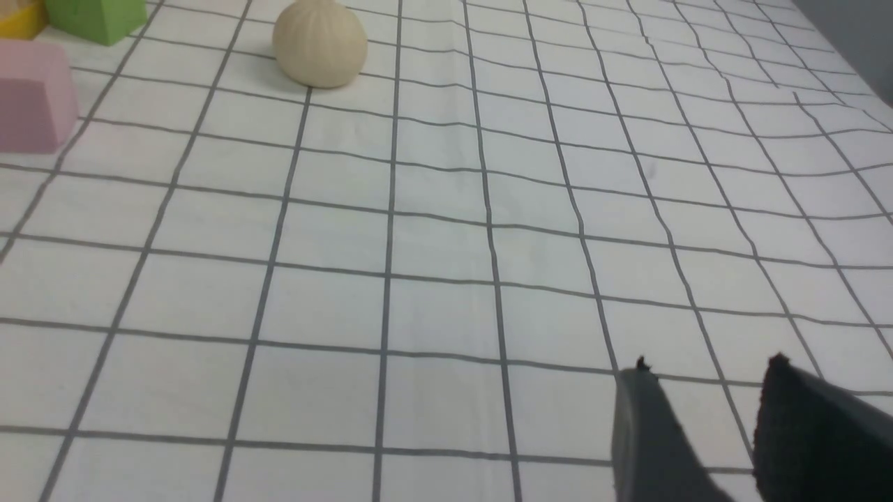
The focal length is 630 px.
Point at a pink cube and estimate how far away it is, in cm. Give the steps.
Position in the image: (35, 95)
Edge pixels: (39, 42), (39, 153)
Size in pixels = 153 - 42 = 111 px
Physical size ≈ 4.8 cm
Depth = focal length × physical size / size in pixels = 630 × 4.8 / 111 = 27.2 cm
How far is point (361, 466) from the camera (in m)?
0.21
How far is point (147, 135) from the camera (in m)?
0.30
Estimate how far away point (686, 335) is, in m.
0.28
